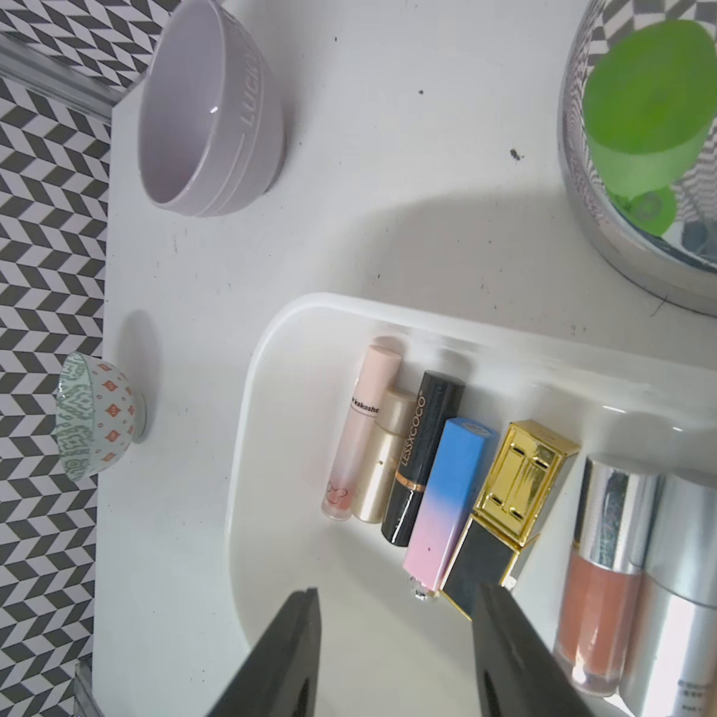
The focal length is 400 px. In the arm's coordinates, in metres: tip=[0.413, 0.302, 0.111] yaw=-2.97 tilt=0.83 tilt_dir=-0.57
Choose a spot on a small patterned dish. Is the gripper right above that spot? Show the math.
Small patterned dish: pixel (100, 409)
Spot straight below the gripper: (510, 527)
Offset right in the picture ≈ -0.360 m
Offset up in the picture ≈ 0.035 m
Picture right, in the arm's axes = (cos(yaw), sin(yaw)) = (cos(-2.97), sin(-2.97)) = (-0.985, -0.171)
Picture up, in the arm's axes = (-sin(yaw), cos(yaw)) = (0.171, -0.985)
Move = offset right * picture right + offset up * picture up = -0.360 * (-0.985, -0.171) + 0.035 * (0.171, -0.985) = (0.361, 0.027) m
Target = tip + move = (0.413, 0.302) + (0.361, 0.027) = (0.774, 0.329) m
Distance to move = sqrt(0.361^2 + 0.027^2) = 0.362 m
Lined up (within 0.02 m)? 0.362 >= 0.02, so no
